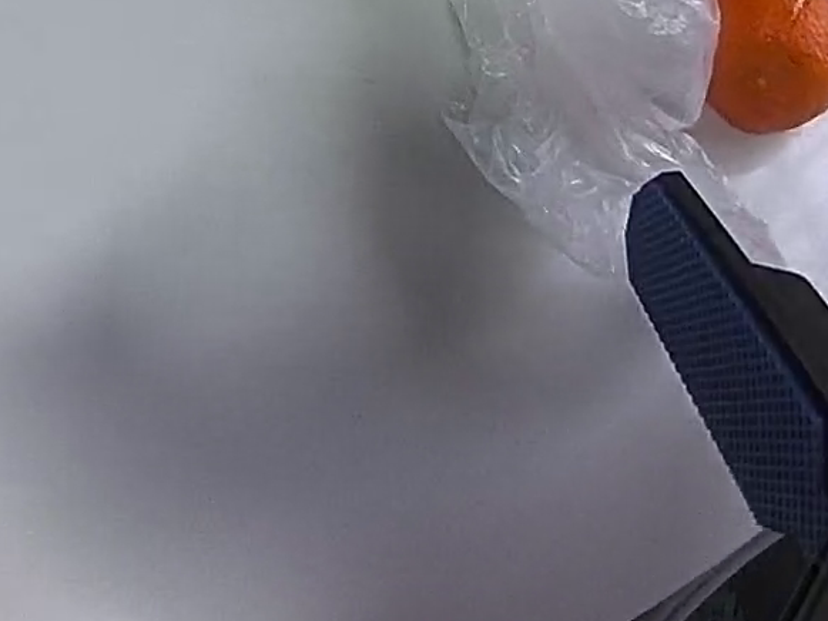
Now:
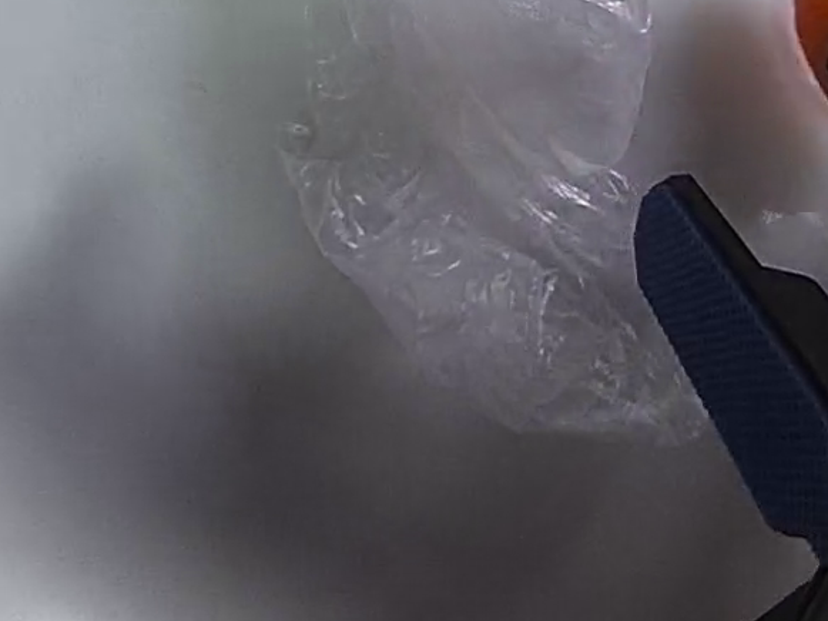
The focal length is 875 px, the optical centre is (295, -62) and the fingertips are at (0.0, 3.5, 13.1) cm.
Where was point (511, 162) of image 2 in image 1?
[622, 121]
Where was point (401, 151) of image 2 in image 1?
[542, 115]
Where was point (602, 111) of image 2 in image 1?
[685, 82]
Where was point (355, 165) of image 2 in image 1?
[510, 126]
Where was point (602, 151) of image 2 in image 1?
[684, 112]
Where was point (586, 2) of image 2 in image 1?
[677, 1]
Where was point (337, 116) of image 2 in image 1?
[494, 89]
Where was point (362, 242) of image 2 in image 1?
[523, 178]
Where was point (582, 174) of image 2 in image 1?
[671, 130]
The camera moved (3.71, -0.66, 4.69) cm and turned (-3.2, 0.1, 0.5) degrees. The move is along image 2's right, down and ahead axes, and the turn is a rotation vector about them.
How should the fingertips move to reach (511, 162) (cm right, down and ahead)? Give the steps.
Same point in image 1: (622, 121)
Lens distortion: too large to triangulate
Estimated depth ≈ 13.9 cm
Right of the camera ≈ 3.6 cm
Down from the camera ≈ 3.7 cm
From the fingertips = (right, down, depth) − fingertips = (3.6, 3.7, 13.9) − (0.0, 3.5, 13.1) = (3.6, 0.2, 0.8) cm
Would the fingertips close on that exact spot? maybe
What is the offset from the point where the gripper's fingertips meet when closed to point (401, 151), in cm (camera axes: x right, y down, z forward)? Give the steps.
Same point in image 1: (542, 115)
Lens distortion: too large to triangulate
Estimated depth ≈ 14.3 cm
Right of the camera = (x − centre x) × depth / focal length = (401 − 295) × 14.3 / 875 = 1.7 cm
Down from the camera = (y − centre y) × depth / focal length = (151 − (-62)) × 14.3 / 875 = 3.5 cm
From the fingertips = (right, down, depth) − fingertips = (1.7, 3.5, 14.3) − (0.0, 3.5, 13.1) = (1.7, 0.0, 1.2) cm
Would the fingertips close on that exact spot? maybe
